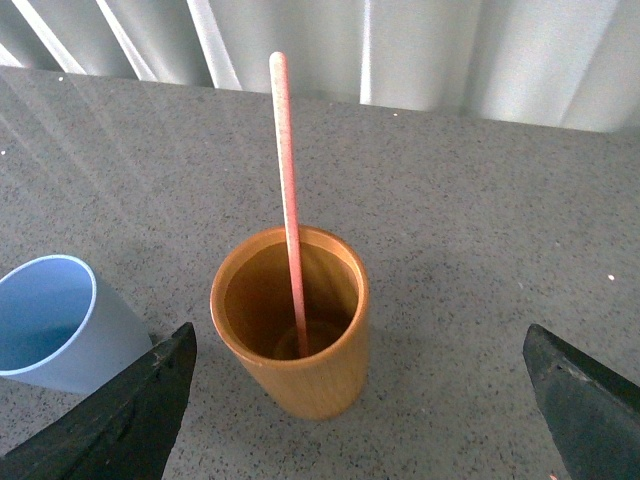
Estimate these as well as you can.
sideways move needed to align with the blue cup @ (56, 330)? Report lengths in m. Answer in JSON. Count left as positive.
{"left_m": 0.207}
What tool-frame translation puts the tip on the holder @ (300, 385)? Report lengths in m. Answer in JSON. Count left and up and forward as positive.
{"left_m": 0.018, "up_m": -0.095, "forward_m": 0.065}
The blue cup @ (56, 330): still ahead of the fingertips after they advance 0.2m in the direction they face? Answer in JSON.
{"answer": false}
